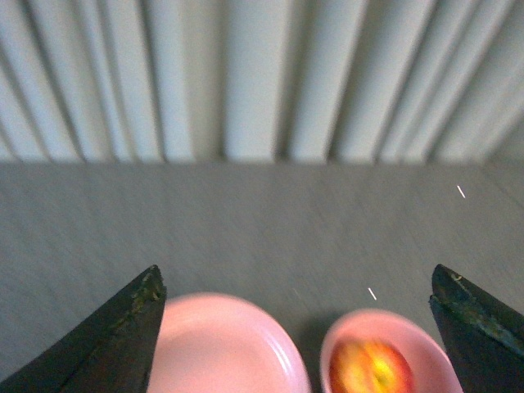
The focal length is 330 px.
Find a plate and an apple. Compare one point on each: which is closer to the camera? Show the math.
Plate: at (221, 344), depth ≈ 35.3 cm
Apple: at (364, 366), depth ≈ 29.6 cm
Compare the depths: 29.6 < 35.3
Closer to the camera: apple
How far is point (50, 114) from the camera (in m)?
0.51
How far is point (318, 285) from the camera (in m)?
0.45
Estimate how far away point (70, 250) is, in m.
0.44
